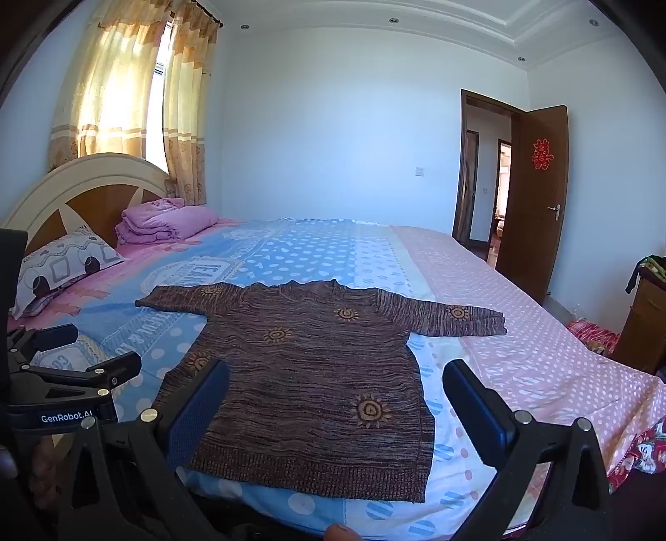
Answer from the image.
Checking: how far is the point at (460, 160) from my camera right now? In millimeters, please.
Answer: 2198 mm
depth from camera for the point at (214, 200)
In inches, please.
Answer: 92.1 in
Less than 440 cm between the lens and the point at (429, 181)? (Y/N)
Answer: Y
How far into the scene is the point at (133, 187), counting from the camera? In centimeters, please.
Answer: 111.5 cm
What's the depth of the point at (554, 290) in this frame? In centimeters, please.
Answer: 174.7 cm
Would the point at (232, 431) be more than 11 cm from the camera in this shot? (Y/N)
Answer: Y
